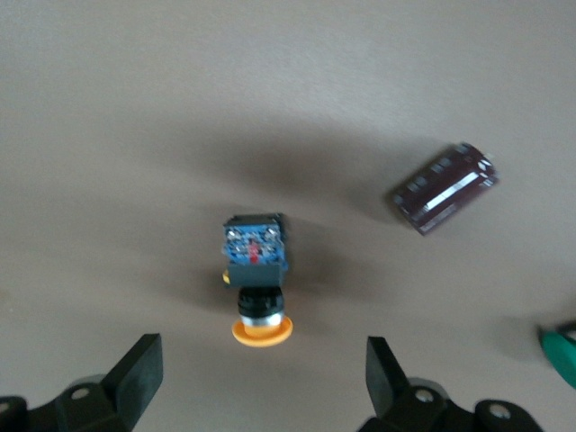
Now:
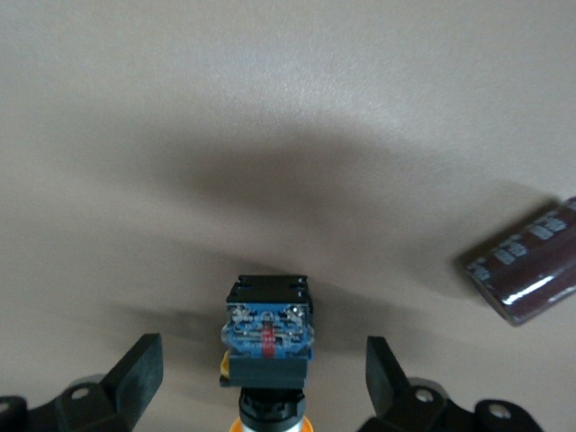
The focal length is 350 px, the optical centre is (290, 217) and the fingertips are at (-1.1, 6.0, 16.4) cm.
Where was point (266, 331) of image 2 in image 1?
[251, 245]
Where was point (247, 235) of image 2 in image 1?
[237, 186]
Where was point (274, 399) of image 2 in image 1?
[260, 294]
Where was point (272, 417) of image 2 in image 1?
[259, 306]
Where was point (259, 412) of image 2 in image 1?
[251, 304]
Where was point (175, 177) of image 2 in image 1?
[189, 157]
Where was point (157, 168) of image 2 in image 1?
[177, 151]
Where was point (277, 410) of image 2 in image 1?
[262, 302]
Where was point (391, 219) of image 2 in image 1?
[339, 170]
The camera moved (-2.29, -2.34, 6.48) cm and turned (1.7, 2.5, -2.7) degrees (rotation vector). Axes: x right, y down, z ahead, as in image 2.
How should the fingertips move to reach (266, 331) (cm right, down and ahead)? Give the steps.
Same point in image 1: (251, 245)
Lens distortion: small
Corrected for the turn = (251, 245) rotated by (-1.7, -2.5, 2.7) degrees = (234, 253)
Shift in y = 253 - 331 = -78 px
Pixels from centre = 253 - 217 = 36 px
Depth = (focal length * move down - pixels from centre * move ahead) / shift = (350 * (-2.34) - 36 * 6.48) / (-78) = (-819 - 233.28) / (-78) = -1052.28 / (-78) = 13.5 cm
Right of the camera = (x - centre x) * depth / focal length = (266 - 290) * 13.5 / 350 = -0.9 cm
Down from the camera = (y - centre y) * depth / focal length = (331 - 217) * 13.5 / 350 = 4.4 cm
From the fingertips = (right, down, depth) - fingertips = (-0.9, 4.4, 13.5) - (-1.1, 6.0, 16.4) = (0.2, -1.6, -2.9) cm
Between the fingers? no
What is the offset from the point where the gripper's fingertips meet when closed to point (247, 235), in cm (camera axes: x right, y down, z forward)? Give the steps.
Same point in image 1: (237, 186)
Lens distortion: small
Corrected for the turn = (237, 186) rotated by (-1.7, -2.5, 2.7) degrees = (223, 193)
Shift in y = 193 - 235 = -42 px
Pixels from centre = 193 - 217 = -24 px
Depth = (focal length * move down - pixels from centre * move ahead) / shift = (350 * (-2.34) - (-24) * 6.48) / (-42) = (-819 - (-155.52)) / (-42) = -663.48 / (-42) = 15.8 cm
Right of the camera = (x - centre x) * depth / focal length = (247 - 290) * 15.8 / 350 = -1.9 cm
Down from the camera = (y - centre y) * depth / focal length = (235 - 217) * 15.8 / 350 = 0.8 cm
From the fingertips = (right, down, depth) - fingertips = (-1.9, 0.8, 15.8) - (-1.1, 6.0, 16.4) = (-0.8, -5.2, -0.6) cm
Between the fingers? no
